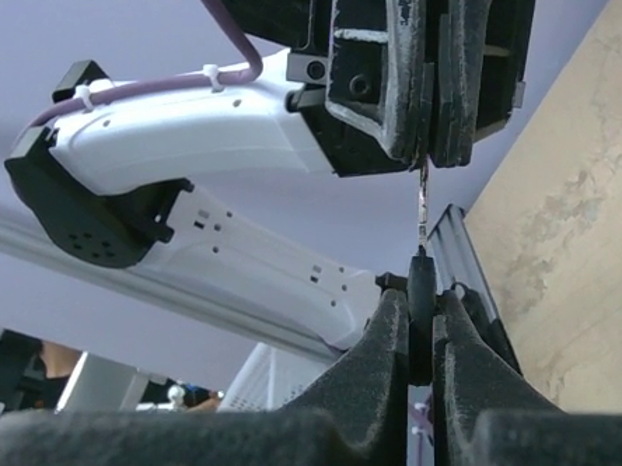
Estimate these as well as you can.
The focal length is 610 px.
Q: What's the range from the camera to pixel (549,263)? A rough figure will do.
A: Depth: 57 cm.
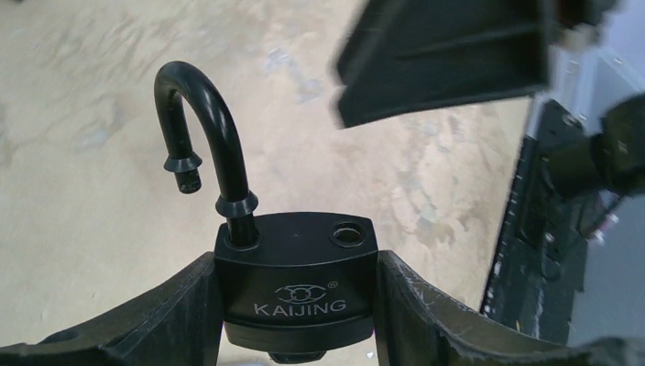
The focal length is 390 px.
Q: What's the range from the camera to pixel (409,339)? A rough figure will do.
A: Depth: 9 cm.
